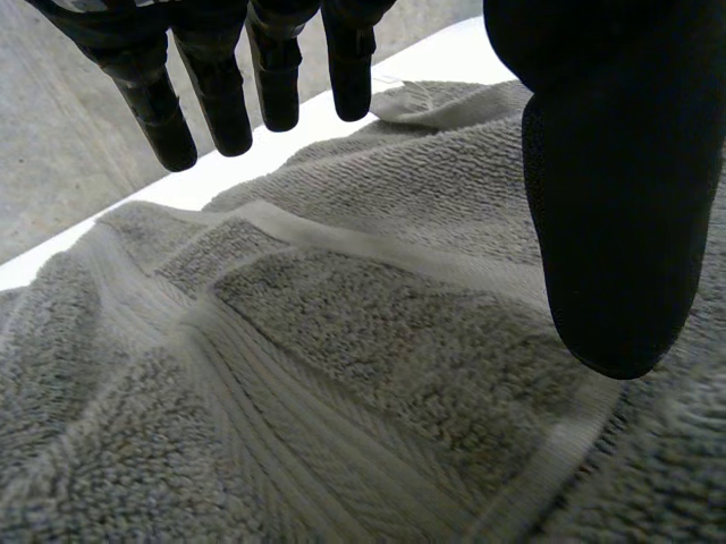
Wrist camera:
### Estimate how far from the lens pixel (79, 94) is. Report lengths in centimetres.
51.7 centimetres

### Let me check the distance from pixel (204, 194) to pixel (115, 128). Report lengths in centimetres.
18.1 centimetres

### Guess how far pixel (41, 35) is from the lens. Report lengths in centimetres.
48.4 centimetres

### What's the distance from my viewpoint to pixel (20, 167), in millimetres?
500 millimetres

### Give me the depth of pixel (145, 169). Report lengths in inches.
22.8 inches

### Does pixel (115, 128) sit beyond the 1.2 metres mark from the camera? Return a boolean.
false

